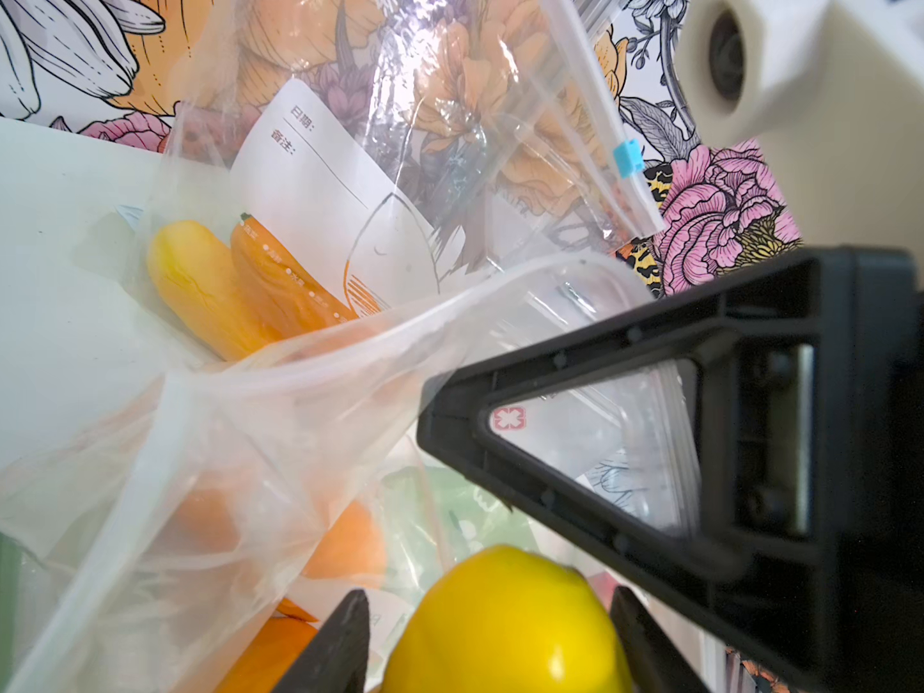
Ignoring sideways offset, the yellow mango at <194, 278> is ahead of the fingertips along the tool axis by 9.0 in.
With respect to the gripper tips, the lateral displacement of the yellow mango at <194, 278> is 8.1 in to the left.
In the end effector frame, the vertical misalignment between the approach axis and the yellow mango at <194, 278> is 0.3 in up.
